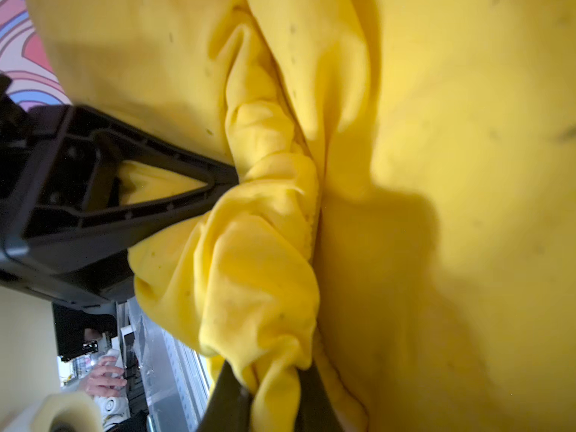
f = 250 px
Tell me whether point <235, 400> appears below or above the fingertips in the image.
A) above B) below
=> B
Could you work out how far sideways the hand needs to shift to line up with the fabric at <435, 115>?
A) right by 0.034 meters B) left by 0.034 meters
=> A
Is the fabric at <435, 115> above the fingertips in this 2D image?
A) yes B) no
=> A
